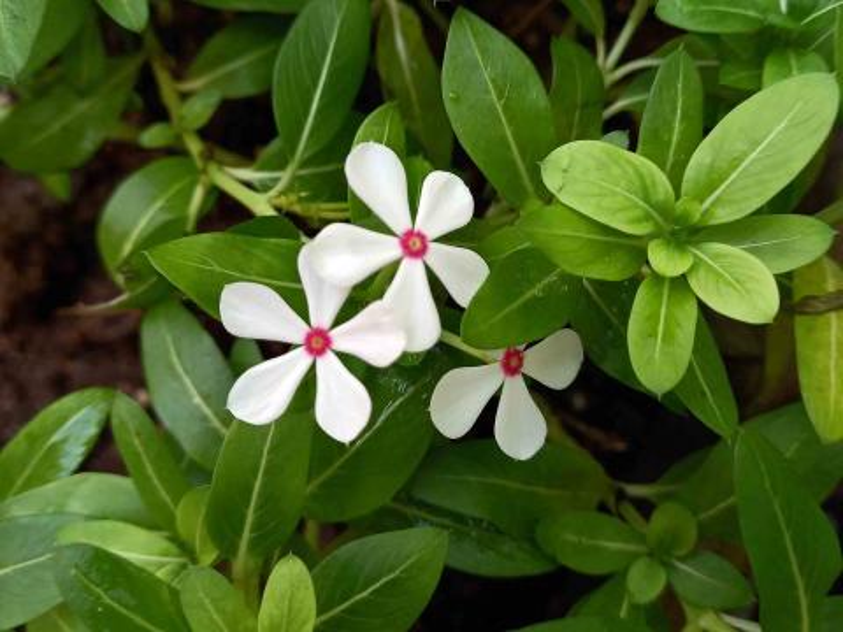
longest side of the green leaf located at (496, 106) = 0.04 meters.
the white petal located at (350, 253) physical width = 0.01 meters.
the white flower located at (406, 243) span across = 0.04 meters.
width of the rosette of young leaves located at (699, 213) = 0.06 meters.
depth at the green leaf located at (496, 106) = 0.34 meters.
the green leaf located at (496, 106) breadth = 0.02 meters.
